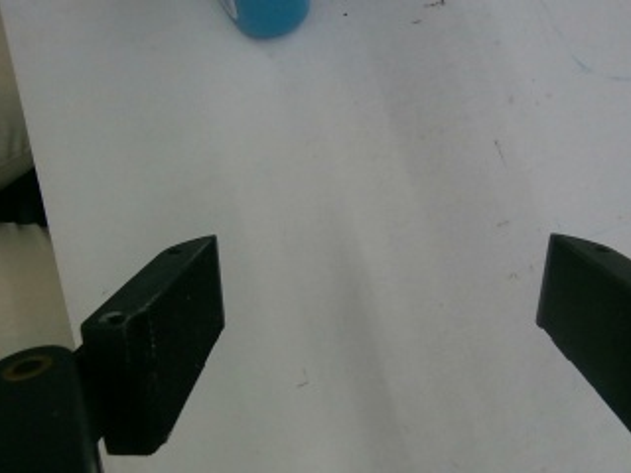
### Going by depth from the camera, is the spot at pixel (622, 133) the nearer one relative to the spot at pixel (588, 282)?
no

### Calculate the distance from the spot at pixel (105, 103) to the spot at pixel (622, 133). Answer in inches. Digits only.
11.2

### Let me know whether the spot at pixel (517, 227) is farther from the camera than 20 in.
no

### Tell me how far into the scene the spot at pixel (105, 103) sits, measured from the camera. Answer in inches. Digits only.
9.5

